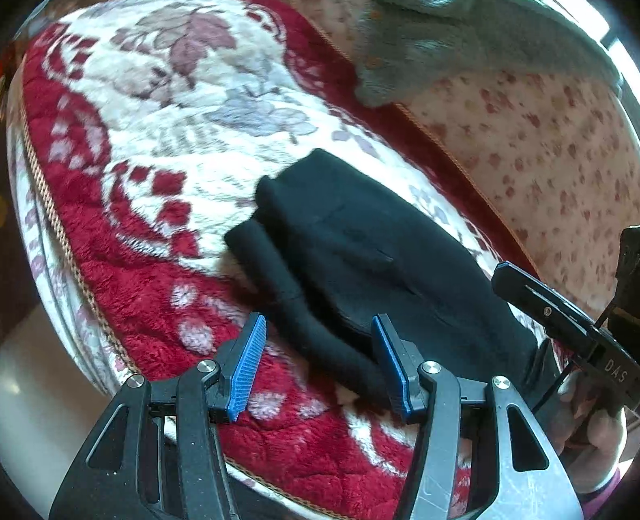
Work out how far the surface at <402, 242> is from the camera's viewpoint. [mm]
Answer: 167 mm.
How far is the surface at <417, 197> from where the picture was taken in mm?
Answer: 268 mm.
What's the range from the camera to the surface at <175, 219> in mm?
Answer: 150 mm.
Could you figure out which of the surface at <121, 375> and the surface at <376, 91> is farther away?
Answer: The surface at <376, 91>.
